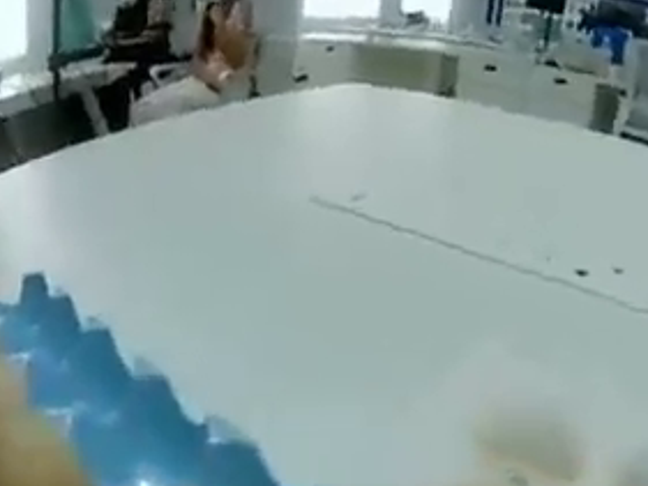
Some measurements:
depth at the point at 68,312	22.4 cm
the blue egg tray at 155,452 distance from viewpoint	16.0 cm
